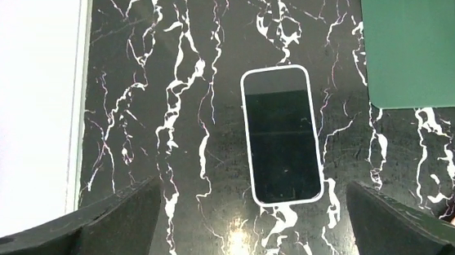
Question: Tell me how wide the phone is. Roughly is fine.
Answer: Around 3 inches

Question: how big is the phone lengthwise
Roughly is fine.
Answer: Around 6 inches

